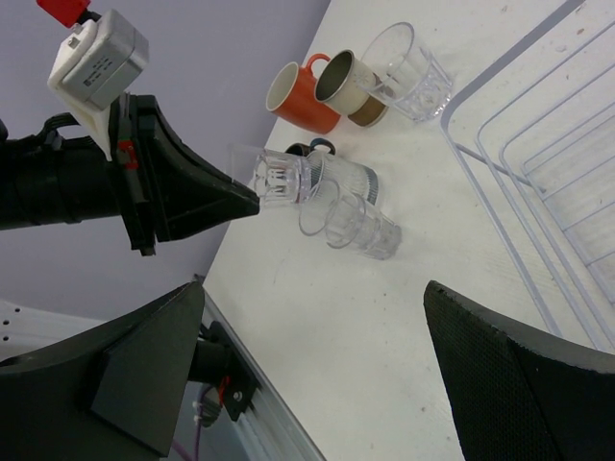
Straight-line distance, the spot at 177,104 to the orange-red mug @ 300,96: 12.5 in.
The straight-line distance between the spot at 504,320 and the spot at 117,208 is 9.5 in.
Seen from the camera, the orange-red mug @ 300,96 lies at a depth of 22.0 in.
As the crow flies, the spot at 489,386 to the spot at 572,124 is 12.4 in.
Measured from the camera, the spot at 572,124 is 12.5 in away.
